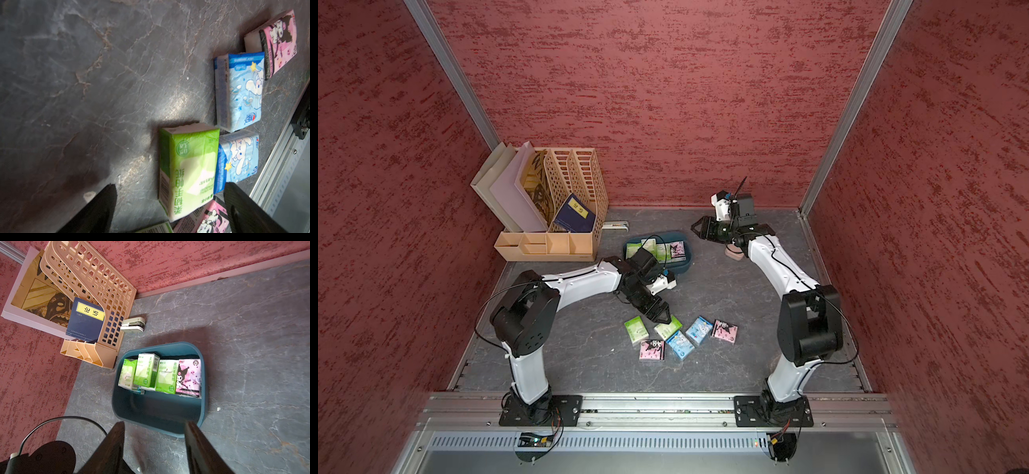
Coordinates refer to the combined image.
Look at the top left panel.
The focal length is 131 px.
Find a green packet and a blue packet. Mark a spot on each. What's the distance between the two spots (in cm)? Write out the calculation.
Green packet: pixel (189, 172), depth ≈ 11.2 cm
Blue packet: pixel (237, 159), depth ≈ 14.4 cm
Difference across the image ≈ 5.8 cm
Depth difference = 14.4 - 11.2 = 3.2 cm
Total distance = sqrt(difference across the image^2 + depth difference^2) = sqrt(5.8^2 + 3.2^2) = 6.6 cm
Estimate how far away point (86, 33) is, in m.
0.086
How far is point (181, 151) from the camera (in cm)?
10.6
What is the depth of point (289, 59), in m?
0.168
